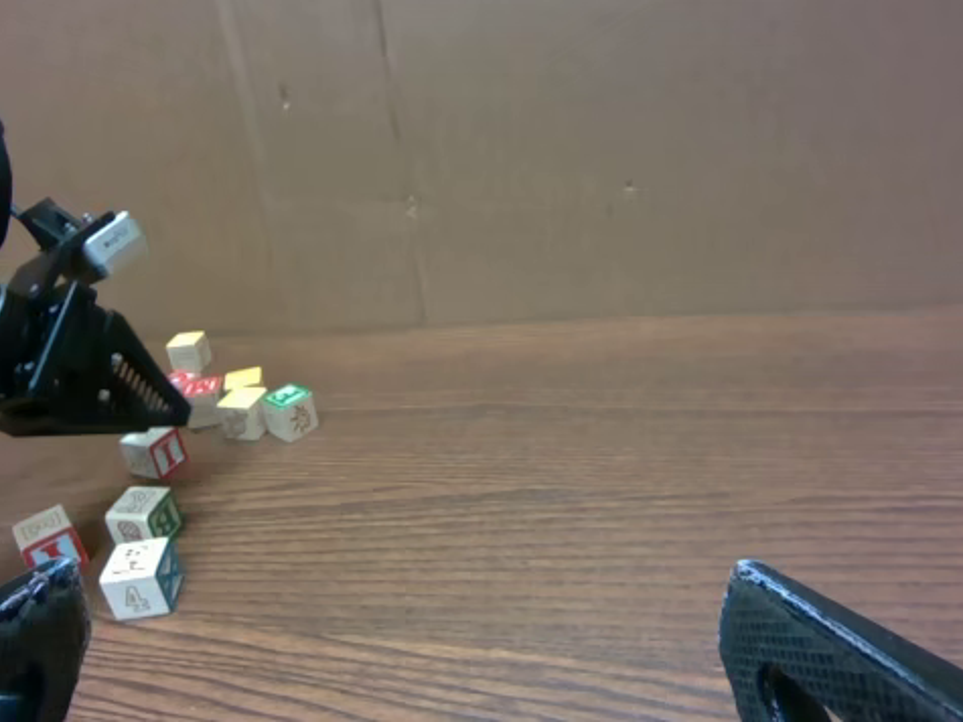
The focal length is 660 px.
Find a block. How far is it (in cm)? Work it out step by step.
Location: (142, 576)
Endpoints: (134, 541), (147, 615)
Apparent size = sqrt((147 - 134)**2 + (615 - 541)**2) = 75 px
Real size ~ 4.0 cm
Depth = focal length * real size / apparent size = 660 * 4.0 / 75 = 35.2 cm
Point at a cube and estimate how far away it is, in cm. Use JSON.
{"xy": [142, 518], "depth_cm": 39.0}
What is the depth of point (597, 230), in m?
0.575
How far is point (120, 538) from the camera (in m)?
0.396
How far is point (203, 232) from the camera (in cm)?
67.4
